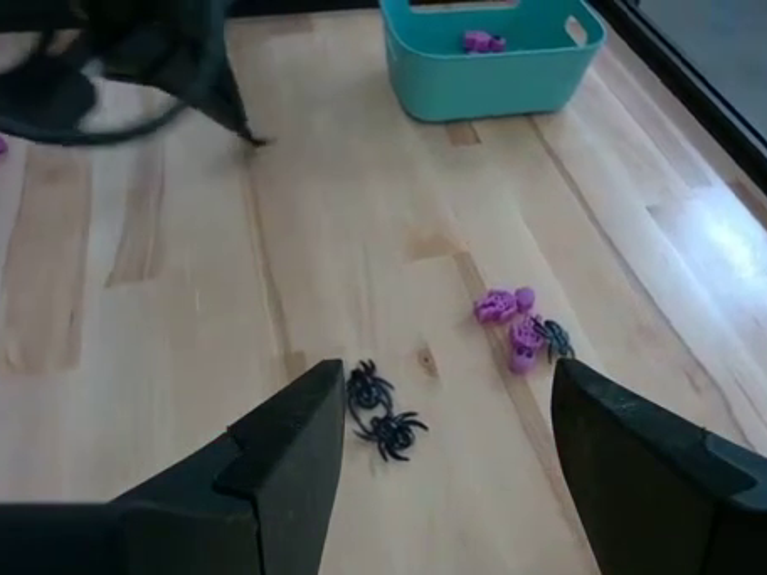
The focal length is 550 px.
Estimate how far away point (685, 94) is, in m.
0.441
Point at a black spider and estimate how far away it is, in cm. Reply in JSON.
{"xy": [387, 431], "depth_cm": 26.1}
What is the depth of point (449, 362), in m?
0.287
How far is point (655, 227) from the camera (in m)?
0.357
